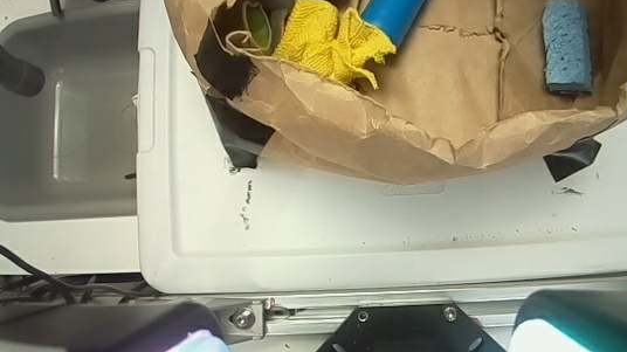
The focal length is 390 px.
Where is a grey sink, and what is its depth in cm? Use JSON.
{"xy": [70, 115], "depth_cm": 37.6}
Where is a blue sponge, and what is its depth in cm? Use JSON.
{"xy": [567, 45], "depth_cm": 25.7}
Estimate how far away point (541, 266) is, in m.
0.27
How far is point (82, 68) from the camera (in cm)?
37.3
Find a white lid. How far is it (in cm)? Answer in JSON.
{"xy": [410, 237], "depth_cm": 27.7}
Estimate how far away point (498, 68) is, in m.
0.28
